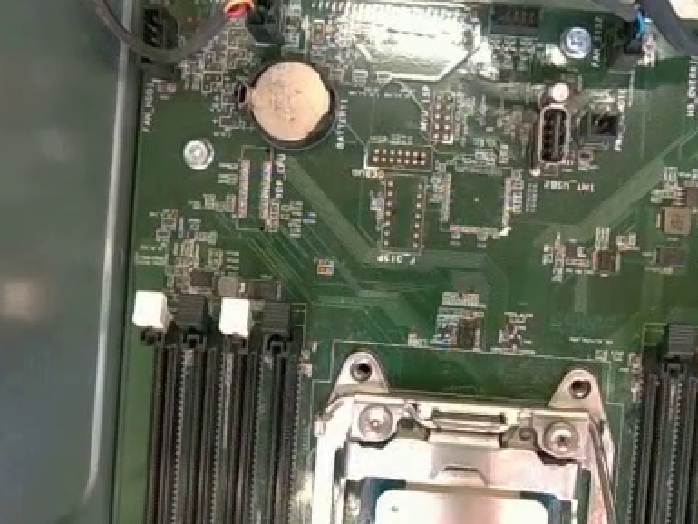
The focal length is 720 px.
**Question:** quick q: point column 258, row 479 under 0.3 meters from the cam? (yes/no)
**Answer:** yes

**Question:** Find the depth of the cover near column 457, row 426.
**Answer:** 0.175 meters

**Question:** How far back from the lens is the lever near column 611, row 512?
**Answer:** 0.173 meters

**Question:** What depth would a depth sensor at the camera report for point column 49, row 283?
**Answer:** 0.162 meters

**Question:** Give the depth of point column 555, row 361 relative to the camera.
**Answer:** 0.179 meters

